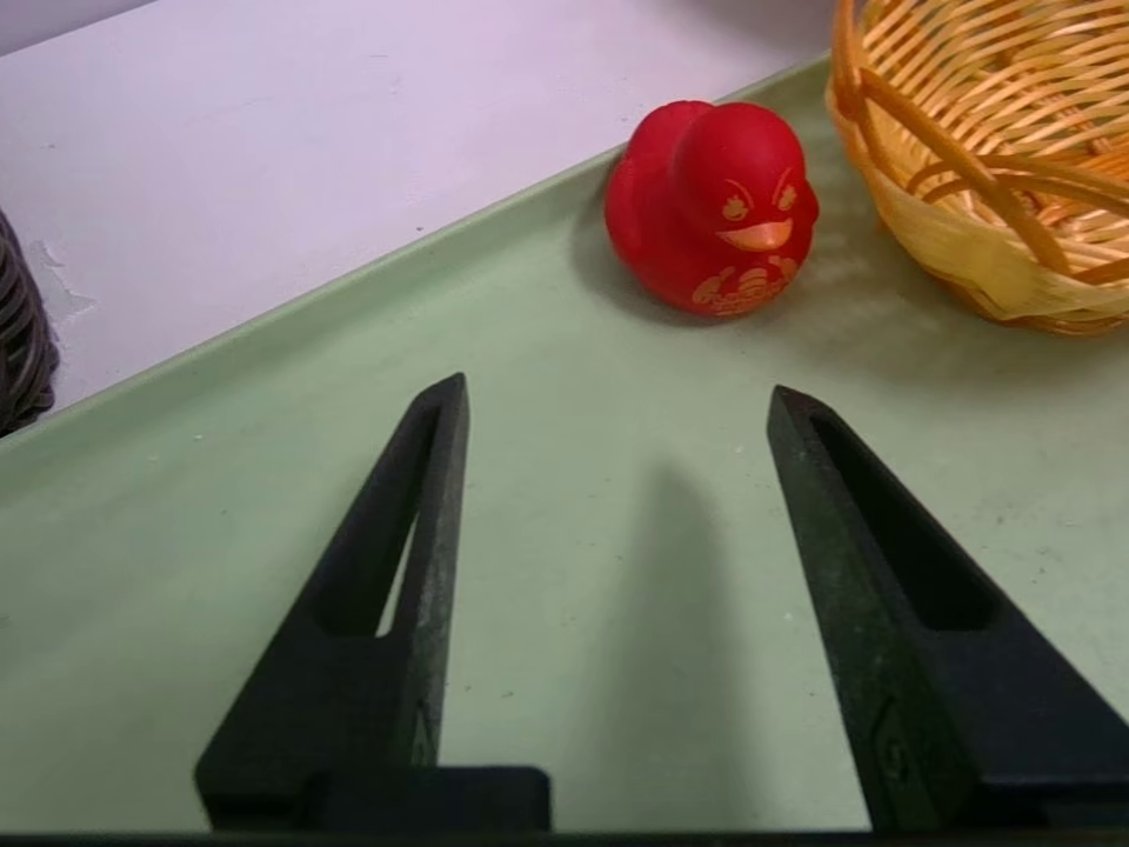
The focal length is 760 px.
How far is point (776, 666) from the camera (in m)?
0.13
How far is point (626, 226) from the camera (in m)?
0.16
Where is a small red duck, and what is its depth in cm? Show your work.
Pixel: (710, 212)
Edges: (712, 104), (712, 318)
Size in the image = 318 − 104 = 214 px
Real size ≈ 4.2 cm
Distance = focal length × real size / size in the image = 760 × 4.2 / 214 = 14.9 cm
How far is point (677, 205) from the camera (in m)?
0.15
